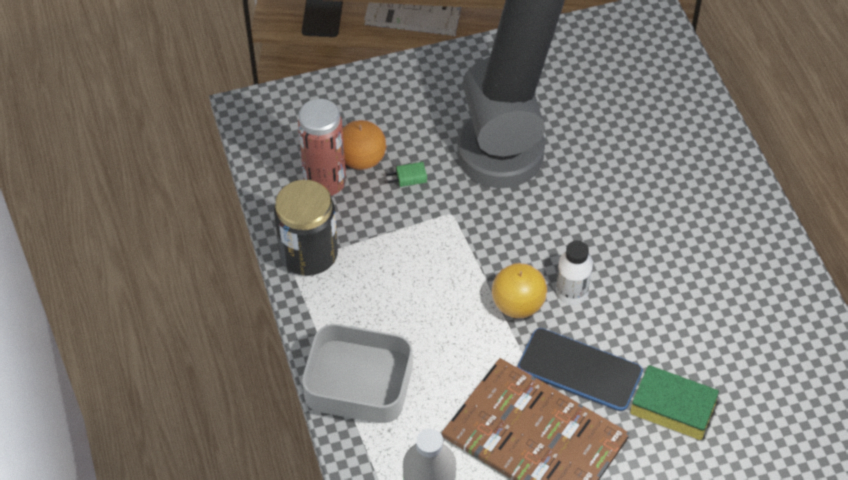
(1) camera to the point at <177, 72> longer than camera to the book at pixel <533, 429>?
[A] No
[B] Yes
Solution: B
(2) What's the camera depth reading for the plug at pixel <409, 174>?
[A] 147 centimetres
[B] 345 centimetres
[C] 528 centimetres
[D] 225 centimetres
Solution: D
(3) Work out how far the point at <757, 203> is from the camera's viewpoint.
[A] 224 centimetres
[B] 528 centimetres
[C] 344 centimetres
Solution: A
